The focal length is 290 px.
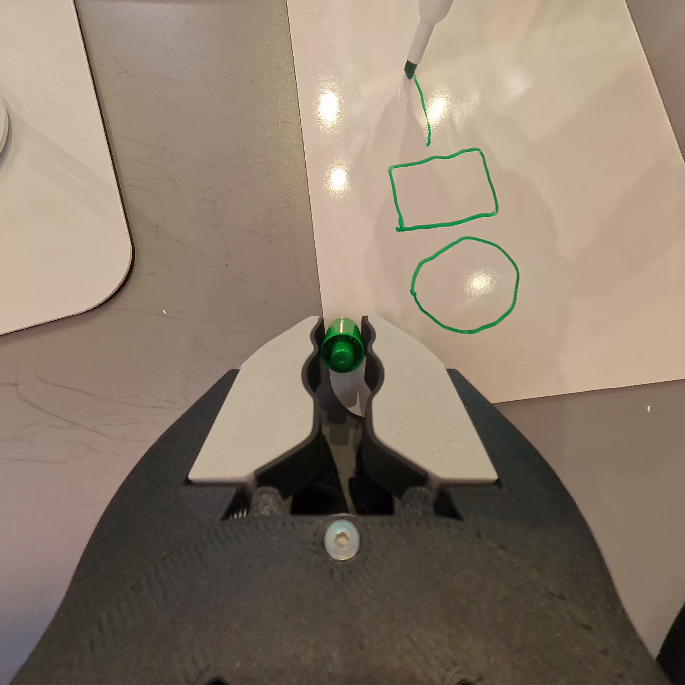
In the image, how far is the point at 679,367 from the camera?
0.152 meters

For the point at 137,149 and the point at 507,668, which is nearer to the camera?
the point at 507,668

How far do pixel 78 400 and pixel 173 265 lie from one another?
76 mm

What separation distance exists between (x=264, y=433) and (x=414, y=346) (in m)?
0.059

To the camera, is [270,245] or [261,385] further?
[270,245]

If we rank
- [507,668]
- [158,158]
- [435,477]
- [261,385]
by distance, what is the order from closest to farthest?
[507,668] < [435,477] < [261,385] < [158,158]

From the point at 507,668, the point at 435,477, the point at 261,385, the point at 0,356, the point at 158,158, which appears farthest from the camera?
the point at 158,158

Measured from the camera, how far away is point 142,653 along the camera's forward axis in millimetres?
38

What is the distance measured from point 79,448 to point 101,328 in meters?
0.055

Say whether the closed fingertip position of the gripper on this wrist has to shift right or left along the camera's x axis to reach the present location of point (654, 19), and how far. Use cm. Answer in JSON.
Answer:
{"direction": "right", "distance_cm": 21.1}

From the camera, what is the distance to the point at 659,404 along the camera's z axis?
0.488 feet

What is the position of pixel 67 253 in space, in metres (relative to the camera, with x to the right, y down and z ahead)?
(-0.136, -0.044, 0.142)

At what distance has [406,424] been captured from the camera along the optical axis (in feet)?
0.245

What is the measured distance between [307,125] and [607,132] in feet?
0.599

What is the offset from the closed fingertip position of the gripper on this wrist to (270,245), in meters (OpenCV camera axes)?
(-0.039, -0.041, 0.009)

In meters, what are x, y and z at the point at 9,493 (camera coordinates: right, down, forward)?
(-0.144, 0.065, 0.124)

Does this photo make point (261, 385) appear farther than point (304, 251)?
No

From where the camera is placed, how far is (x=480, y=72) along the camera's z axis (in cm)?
17.8

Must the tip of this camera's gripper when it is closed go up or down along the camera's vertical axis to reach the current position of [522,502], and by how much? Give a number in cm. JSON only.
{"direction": "down", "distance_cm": 4.3}

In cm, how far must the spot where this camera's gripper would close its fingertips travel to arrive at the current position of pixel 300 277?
3.3

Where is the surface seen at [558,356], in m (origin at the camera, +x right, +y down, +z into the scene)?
(0.113, 0.007, 0.150)

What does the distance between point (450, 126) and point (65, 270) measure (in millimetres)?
222

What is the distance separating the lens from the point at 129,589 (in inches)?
1.71

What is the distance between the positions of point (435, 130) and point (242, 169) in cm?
11.4

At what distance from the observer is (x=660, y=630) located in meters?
0.130

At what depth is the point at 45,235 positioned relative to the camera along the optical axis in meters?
0.143

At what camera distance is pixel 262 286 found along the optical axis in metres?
0.148
